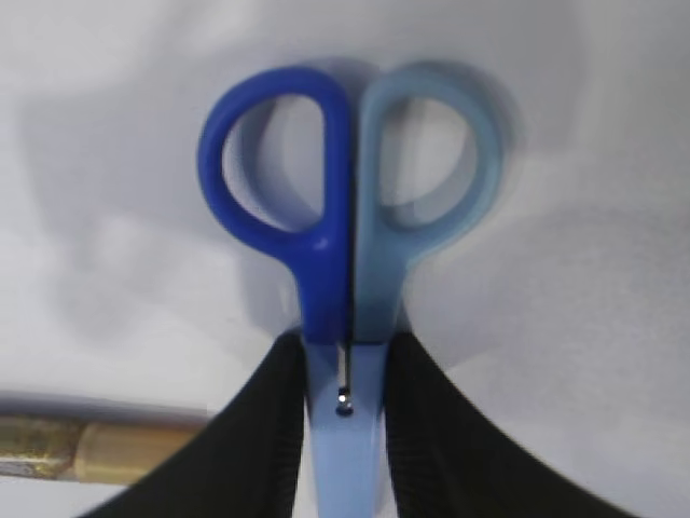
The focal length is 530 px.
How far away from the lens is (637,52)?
0.280ft

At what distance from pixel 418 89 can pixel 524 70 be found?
0.058 ft

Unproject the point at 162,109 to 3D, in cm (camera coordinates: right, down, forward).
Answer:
(-3.3, -2.3, 9.4)

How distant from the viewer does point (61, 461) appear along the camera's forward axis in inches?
4.87

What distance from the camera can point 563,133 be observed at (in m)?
0.092

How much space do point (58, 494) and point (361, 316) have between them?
0.355 feet

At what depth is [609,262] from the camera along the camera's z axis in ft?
0.340

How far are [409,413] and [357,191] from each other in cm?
4.0

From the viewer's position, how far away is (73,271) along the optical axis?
112 millimetres

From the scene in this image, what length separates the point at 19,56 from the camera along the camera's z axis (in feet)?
0.298

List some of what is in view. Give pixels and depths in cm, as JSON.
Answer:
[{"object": "blue scissors", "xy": [323, 259], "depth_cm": 9.7}]

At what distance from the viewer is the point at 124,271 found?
0.364 ft

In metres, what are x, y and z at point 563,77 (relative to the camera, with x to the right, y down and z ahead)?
(0.035, -0.026, 0.087)

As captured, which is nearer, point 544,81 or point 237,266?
point 544,81

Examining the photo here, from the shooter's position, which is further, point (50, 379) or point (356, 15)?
point (50, 379)

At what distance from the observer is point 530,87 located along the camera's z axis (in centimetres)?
8.8

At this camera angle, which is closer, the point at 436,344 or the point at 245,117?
the point at 245,117

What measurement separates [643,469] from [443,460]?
0.088 meters
